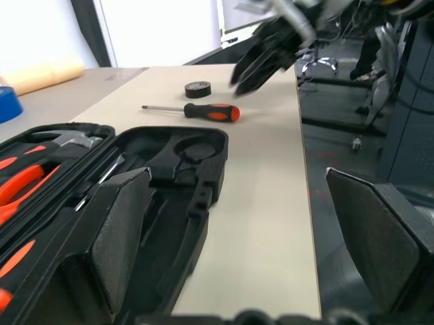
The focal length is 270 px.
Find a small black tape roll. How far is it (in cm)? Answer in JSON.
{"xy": [198, 89], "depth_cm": 49.0}
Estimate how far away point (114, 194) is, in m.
0.072
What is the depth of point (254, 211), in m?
0.233
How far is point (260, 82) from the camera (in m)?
0.365
